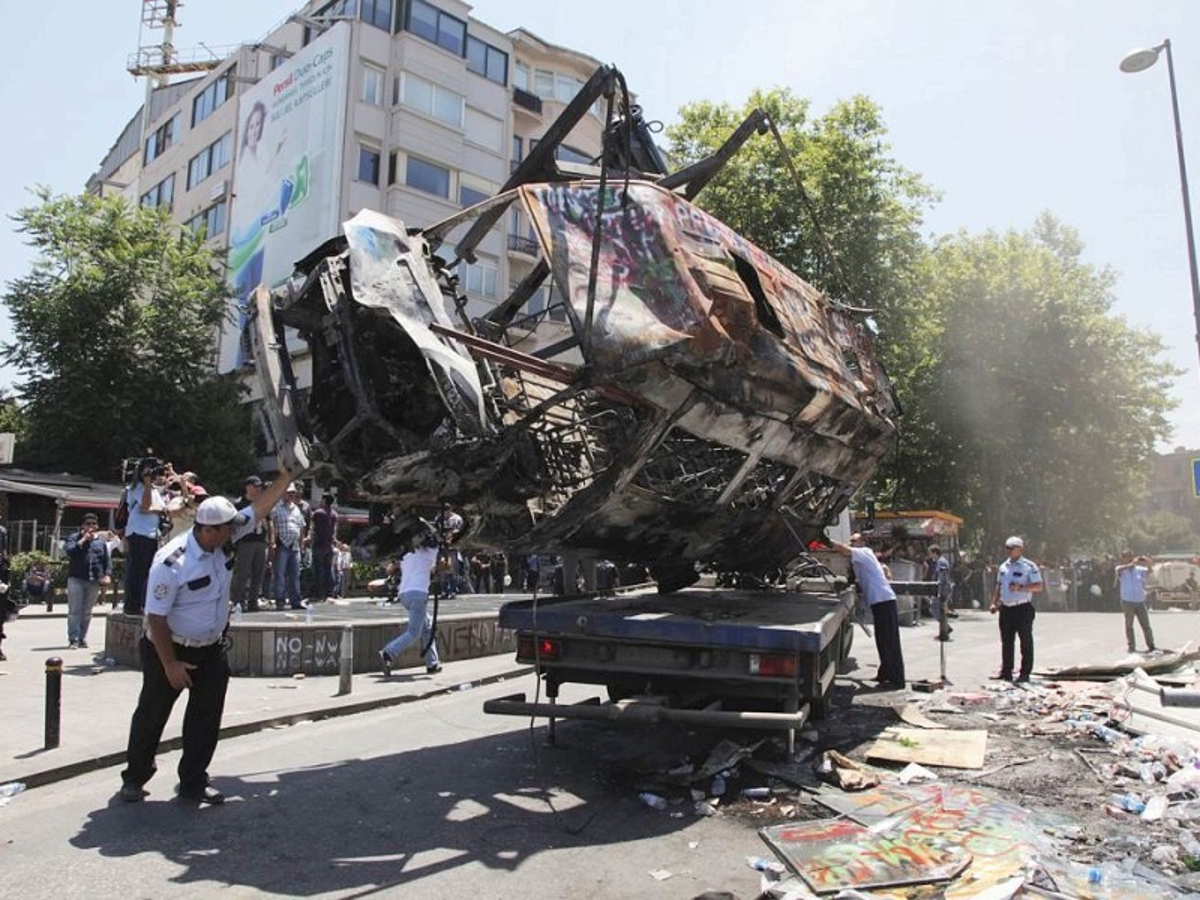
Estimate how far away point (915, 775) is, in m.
5.623
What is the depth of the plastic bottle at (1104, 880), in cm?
383.6
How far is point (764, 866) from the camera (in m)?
4.070
